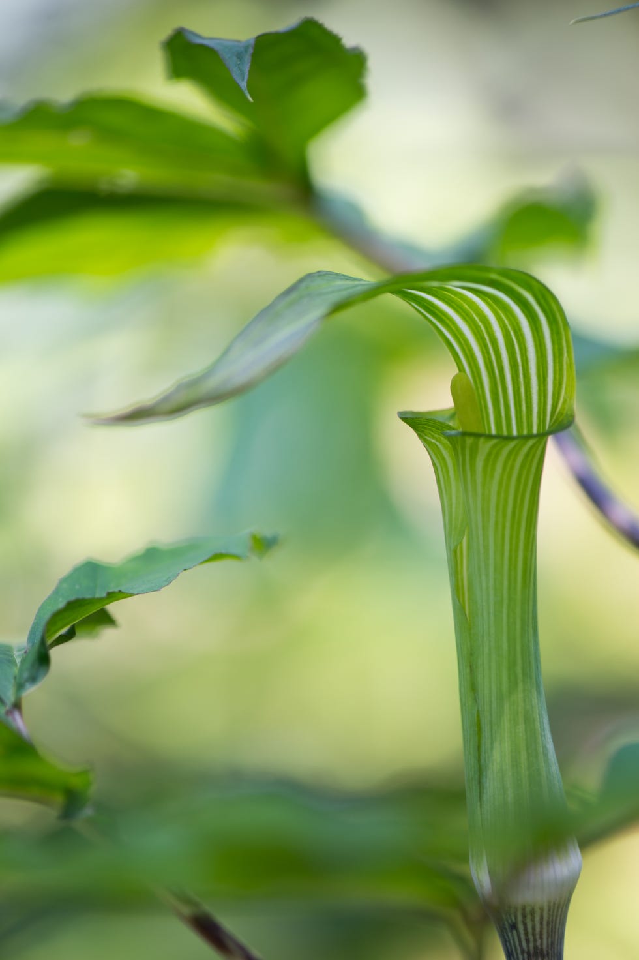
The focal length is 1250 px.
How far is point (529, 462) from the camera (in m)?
0.184
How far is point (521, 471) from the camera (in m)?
0.185
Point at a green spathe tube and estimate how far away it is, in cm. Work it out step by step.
Location: (505, 659)
Edges: (486, 356), (529, 956)
Size in pixels = sqrt((529 - 486)^2 + (956 - 356)^2) = 602 px
Real size: about 8.5 cm
Depth = focal length * real size / size in pixels = 1250 * 8.5 / 602 = 17.6 cm
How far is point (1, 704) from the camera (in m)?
0.179
